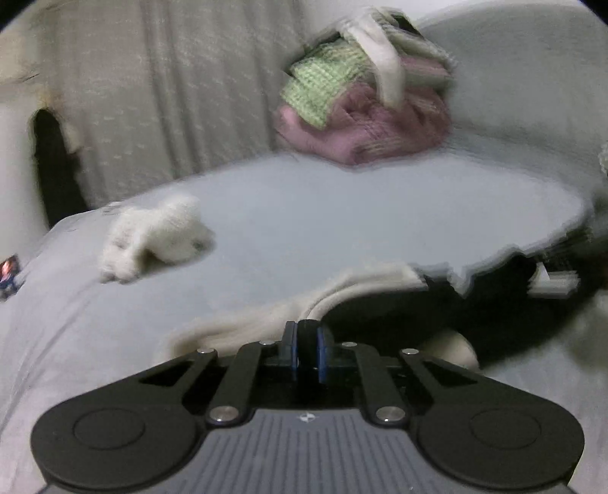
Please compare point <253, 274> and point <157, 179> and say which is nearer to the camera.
Point <253, 274>
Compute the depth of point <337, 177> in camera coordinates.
About 84.7 cm
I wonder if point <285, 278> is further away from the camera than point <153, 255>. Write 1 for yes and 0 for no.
0
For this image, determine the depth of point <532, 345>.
About 20.7 cm
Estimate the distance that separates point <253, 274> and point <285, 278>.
About 5.6 cm
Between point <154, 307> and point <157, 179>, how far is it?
About 211.1 cm
